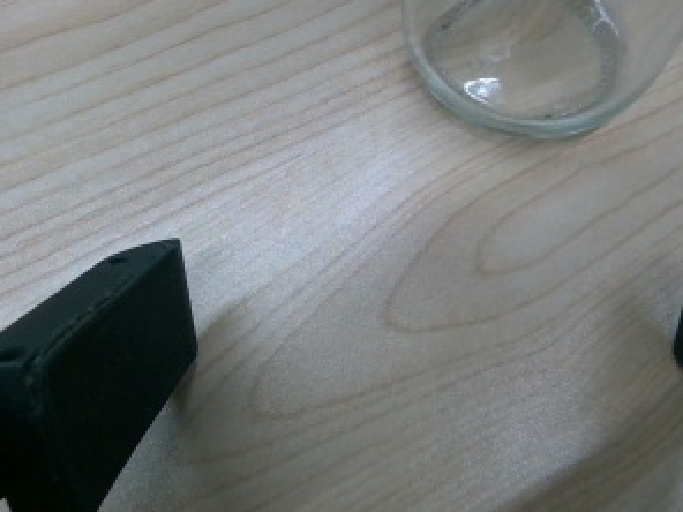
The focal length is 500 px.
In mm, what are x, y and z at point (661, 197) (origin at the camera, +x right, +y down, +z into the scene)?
(70, -13, 103)

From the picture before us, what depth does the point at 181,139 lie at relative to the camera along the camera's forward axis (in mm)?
121

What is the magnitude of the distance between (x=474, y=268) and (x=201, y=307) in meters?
0.056

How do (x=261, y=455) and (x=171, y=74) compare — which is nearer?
(x=261, y=455)

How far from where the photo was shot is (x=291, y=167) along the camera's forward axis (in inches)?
4.53

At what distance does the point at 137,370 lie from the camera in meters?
0.073

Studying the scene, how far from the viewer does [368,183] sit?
111mm

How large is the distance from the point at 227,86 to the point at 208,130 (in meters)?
0.013

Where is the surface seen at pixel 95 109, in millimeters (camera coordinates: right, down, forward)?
(-59, -35, 127)

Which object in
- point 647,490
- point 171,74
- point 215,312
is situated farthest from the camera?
point 171,74

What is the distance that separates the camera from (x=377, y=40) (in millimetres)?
128

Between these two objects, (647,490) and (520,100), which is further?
(520,100)

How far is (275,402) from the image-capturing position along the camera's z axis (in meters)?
0.094

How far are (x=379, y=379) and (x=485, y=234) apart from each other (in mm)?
37

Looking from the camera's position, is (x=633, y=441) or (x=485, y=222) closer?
(x=633, y=441)

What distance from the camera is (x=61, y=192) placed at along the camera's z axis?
118mm

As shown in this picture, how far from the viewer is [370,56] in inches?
4.97

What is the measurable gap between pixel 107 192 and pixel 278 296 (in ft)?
0.155

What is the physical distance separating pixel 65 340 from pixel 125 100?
3.32 inches

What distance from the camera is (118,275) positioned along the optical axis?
0.244 ft

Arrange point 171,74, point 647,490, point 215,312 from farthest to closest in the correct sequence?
point 171,74 → point 215,312 → point 647,490

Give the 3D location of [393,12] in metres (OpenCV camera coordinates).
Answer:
(0.014, -0.065, 0.132)

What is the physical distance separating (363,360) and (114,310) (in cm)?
4.5
